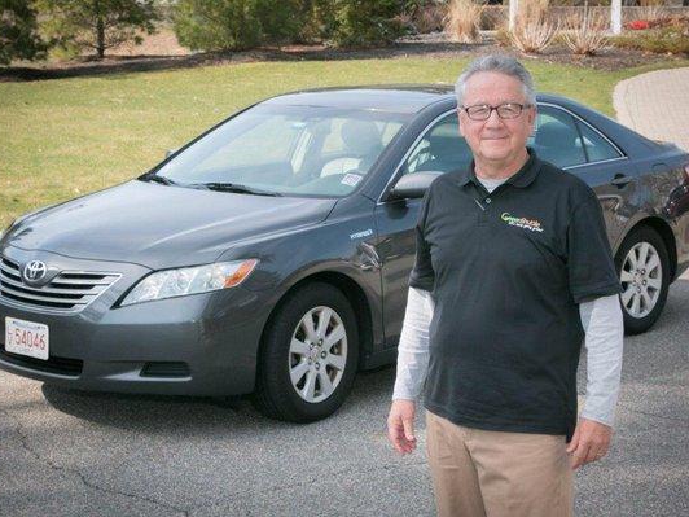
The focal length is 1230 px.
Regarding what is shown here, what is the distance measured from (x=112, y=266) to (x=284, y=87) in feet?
53.1

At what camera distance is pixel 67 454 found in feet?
17.9

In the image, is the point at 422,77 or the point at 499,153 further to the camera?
the point at 422,77

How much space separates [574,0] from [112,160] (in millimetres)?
28029

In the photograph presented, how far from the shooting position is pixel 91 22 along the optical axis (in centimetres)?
2617

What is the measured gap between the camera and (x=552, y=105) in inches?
292

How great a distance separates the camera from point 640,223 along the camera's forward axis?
763 centimetres

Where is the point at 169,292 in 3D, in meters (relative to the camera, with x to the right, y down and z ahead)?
(-0.78, 0.15, 5.48)

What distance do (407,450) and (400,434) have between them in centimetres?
6

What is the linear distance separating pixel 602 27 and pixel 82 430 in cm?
2900

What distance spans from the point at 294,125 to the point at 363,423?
75.5 inches

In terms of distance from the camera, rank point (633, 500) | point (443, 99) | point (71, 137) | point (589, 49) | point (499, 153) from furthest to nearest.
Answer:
1. point (589, 49)
2. point (71, 137)
3. point (443, 99)
4. point (633, 500)
5. point (499, 153)

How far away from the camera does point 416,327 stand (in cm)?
332

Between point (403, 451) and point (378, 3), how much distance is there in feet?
84.5

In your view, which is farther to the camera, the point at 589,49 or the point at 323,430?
the point at 589,49

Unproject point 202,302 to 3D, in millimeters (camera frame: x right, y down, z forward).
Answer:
(-627, 195, 5444)

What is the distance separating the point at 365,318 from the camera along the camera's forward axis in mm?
6122

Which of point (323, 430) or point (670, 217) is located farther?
point (670, 217)

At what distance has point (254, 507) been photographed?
15.9ft

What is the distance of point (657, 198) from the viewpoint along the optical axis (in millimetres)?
7644

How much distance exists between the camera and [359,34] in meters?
28.5

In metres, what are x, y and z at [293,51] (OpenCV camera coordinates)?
(-1.17, -4.72, 28.05)

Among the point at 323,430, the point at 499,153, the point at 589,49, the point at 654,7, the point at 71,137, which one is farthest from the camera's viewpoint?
the point at 654,7
